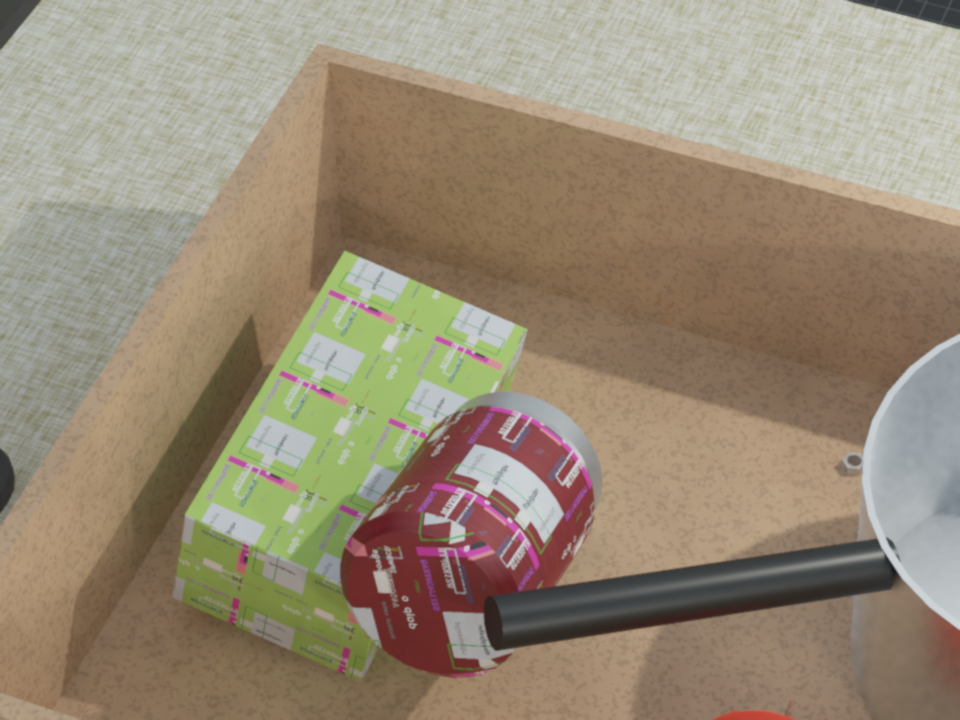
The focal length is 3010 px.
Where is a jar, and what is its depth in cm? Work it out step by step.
Position in the image: (471, 530)
Endpoints: (388, 652), (565, 415)
Span in pixels = √((565 - 388)² + (652 - 415)²) = 296 px
Actual span ≈ 12.7 cm
Distance = focal length × actual span / span in pixels = 3010 × 12.7 / 296 = 129.1 cm
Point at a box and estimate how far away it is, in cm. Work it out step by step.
Position in the image: (332, 454)
Endpoints: (255, 634), (431, 288)
Span in pixels = √((431 - 255)² + (634 - 288)²) = 388 px
Actual span ≈ 18.0 cm
Distance = focal length × actual span / span in pixels = 3010 × 18.0 / 388 = 139.6 cm
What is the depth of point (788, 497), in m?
1.384
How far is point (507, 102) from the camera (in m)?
1.395
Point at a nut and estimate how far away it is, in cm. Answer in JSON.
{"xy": [850, 468], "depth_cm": 138.8}
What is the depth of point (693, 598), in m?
1.186
